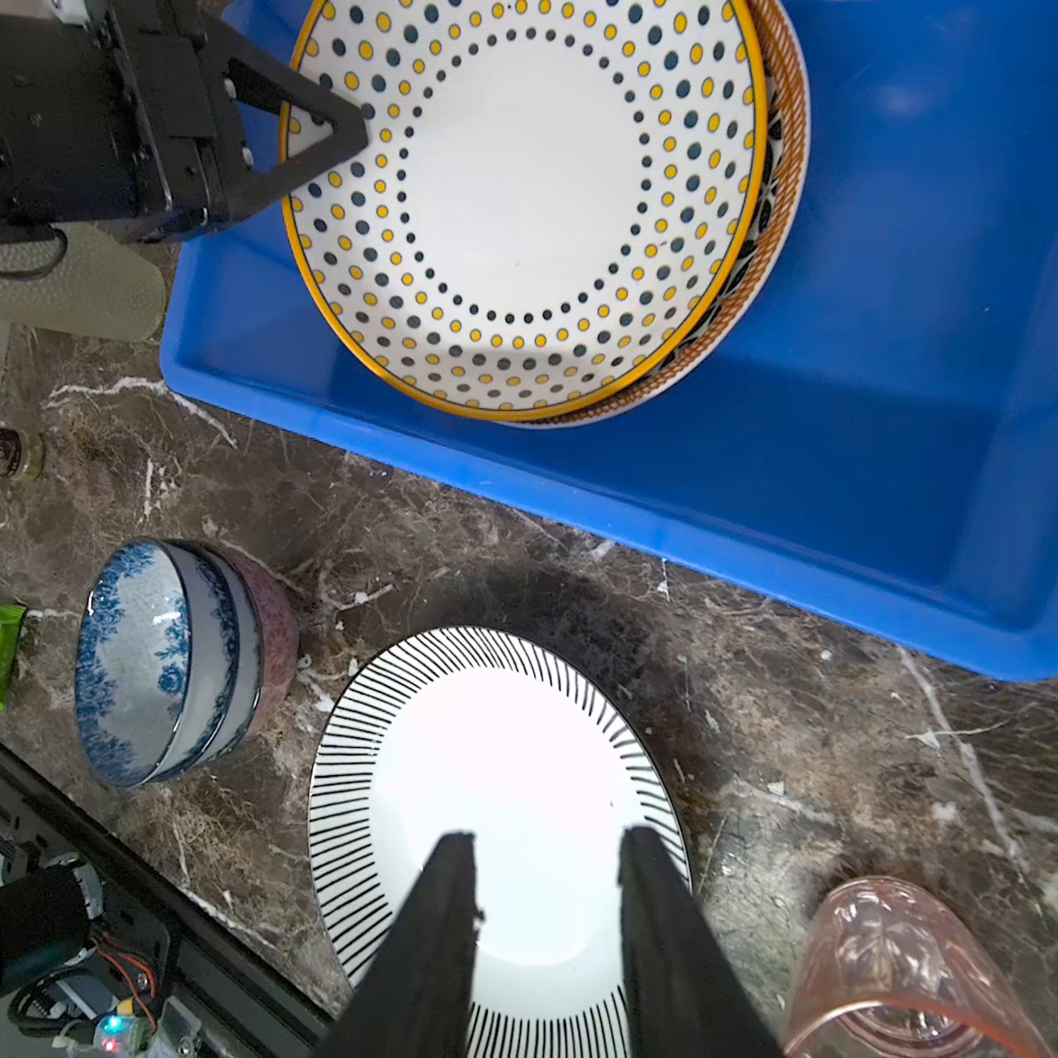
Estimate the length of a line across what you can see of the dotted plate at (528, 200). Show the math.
True span ≈ 20.7 cm
Edge pixels: (283, 211), (757, 211)
Span in pixels = 757 - 283 = 474 px
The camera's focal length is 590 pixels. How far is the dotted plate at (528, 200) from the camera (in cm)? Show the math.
Depth = focal length × true span / span in pixels = 590 × 20.7 / 474 = 25.8 cm
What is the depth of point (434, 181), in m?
0.278
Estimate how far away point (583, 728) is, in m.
0.282
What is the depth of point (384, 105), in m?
0.270
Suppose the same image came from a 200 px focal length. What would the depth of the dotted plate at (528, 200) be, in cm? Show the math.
Depth = focal length × true span / span in pixels = 200 × 20.7 / 474 = 8.7 cm
